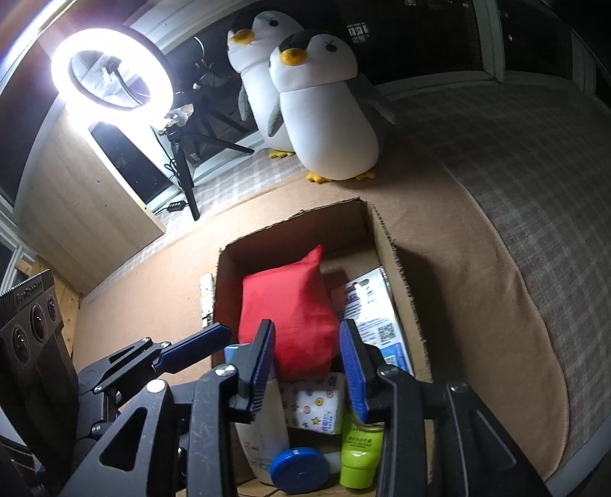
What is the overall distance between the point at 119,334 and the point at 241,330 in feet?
1.333

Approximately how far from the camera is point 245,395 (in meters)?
0.069

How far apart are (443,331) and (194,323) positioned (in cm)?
31.4

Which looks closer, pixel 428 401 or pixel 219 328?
pixel 428 401

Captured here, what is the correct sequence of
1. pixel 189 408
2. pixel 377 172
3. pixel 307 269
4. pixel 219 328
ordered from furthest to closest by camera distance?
pixel 377 172 → pixel 307 269 → pixel 219 328 → pixel 189 408

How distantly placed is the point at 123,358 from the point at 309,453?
15.7 cm

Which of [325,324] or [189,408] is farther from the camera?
[325,324]

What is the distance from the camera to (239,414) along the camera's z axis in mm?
64

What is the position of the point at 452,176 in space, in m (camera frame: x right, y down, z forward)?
(0.195, -0.119, 0.256)

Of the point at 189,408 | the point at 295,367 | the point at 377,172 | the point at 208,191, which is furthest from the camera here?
the point at 208,191

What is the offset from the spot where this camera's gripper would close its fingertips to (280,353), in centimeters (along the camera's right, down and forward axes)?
(-2.2, 3.2, 4.8)

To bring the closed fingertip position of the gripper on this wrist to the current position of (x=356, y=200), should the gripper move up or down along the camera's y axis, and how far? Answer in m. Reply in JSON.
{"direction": "up", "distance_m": 0.097}

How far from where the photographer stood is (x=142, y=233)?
462 millimetres

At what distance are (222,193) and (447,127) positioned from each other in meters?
0.448

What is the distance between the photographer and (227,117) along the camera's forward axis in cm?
42.9

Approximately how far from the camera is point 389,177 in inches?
11.59

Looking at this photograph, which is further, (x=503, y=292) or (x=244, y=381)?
(x=503, y=292)

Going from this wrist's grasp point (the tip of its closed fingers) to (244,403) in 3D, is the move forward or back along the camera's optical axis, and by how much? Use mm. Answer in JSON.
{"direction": "back", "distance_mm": 63}

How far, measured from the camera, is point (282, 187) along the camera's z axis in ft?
1.208

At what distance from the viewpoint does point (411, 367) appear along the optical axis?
15.4cm

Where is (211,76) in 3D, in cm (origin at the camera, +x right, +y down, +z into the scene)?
(-19.4, -38.5, 33.6)

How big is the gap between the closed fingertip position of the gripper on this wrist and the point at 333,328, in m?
0.055

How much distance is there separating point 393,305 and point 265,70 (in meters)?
0.367

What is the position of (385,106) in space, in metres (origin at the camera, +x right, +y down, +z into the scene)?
(0.092, -0.187, 0.221)

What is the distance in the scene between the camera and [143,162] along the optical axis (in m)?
0.439

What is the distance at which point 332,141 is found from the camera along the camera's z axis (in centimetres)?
24.9

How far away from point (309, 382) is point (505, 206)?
0.303 meters
